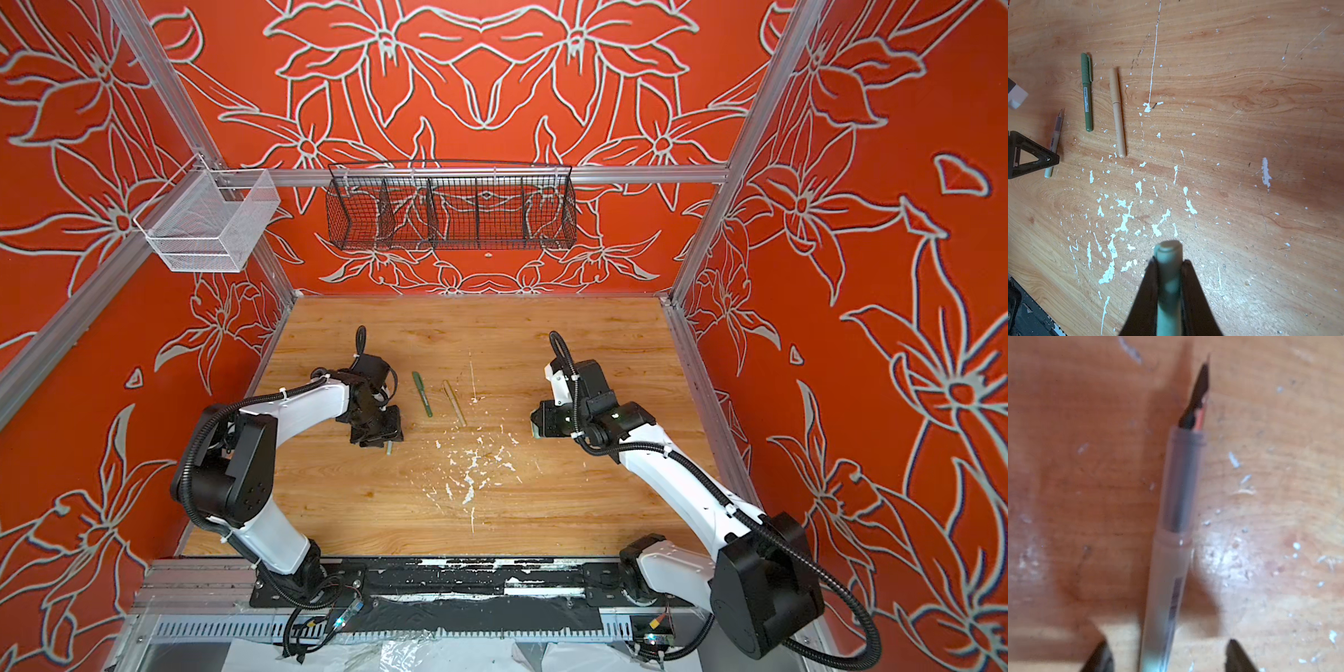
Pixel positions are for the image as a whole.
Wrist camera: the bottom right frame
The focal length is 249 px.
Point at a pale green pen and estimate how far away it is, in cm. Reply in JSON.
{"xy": [1169, 575], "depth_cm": 7.9}
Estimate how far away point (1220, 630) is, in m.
0.102
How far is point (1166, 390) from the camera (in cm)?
6.6
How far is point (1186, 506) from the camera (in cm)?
7.3
